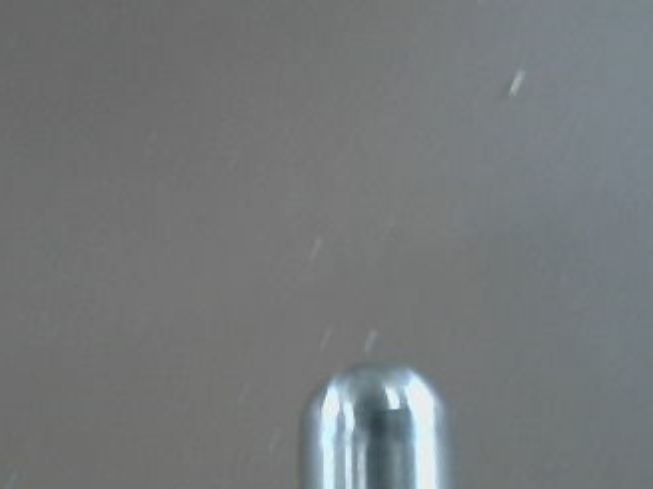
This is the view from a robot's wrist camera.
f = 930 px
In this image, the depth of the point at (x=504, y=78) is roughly 31.0 cm.
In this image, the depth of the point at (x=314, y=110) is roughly 30.0 cm.
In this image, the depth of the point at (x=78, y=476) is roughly 24.5 cm.
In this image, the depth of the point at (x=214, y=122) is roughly 29.5 cm.
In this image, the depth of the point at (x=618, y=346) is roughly 27.3 cm.
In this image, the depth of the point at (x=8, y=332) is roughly 26.1 cm.
